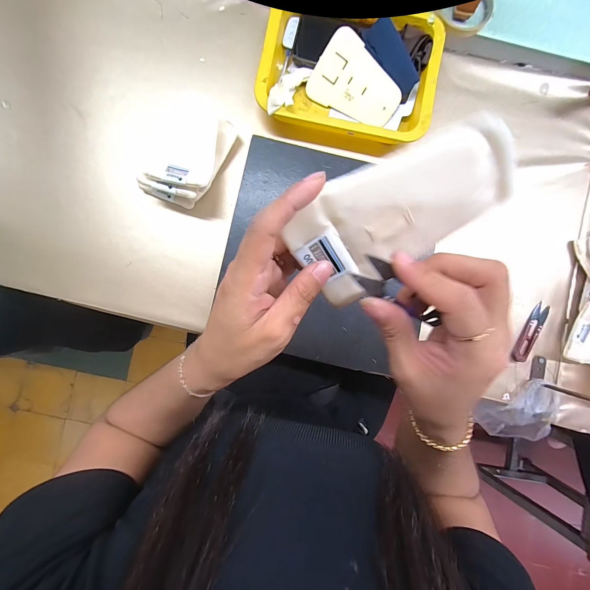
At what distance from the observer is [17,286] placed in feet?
1.390

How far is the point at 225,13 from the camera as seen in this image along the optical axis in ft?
1.415

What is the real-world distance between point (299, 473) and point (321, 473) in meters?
0.019

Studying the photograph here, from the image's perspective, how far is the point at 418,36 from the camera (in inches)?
15.57

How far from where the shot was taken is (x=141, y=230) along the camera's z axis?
1.402 ft

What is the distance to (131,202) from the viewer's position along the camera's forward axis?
425 mm

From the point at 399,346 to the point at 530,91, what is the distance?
548 millimetres

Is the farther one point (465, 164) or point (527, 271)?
point (527, 271)

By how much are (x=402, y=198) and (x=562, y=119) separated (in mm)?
520

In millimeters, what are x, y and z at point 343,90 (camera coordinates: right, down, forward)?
(75, -312, 420)

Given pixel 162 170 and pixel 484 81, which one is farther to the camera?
pixel 484 81

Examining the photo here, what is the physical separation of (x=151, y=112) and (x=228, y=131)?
127 mm

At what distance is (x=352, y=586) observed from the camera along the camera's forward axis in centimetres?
16.4

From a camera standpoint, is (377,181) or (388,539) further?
(388,539)

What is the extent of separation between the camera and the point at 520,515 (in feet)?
3.971

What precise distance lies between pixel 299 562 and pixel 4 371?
1.449 meters

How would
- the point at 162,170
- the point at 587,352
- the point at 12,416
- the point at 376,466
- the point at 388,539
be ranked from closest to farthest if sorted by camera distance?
the point at 388,539 → the point at 376,466 → the point at 162,170 → the point at 587,352 → the point at 12,416

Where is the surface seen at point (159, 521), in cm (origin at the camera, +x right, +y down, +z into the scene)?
(-8.4, 14.1, 17.2)

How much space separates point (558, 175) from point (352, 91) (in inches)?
14.23

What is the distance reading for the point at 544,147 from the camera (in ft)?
1.475

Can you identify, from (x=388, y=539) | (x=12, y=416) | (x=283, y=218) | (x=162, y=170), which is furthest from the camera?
(x=12, y=416)

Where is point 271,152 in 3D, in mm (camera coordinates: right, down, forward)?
(-34, -212, 410)

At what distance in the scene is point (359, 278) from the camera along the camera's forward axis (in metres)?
0.151
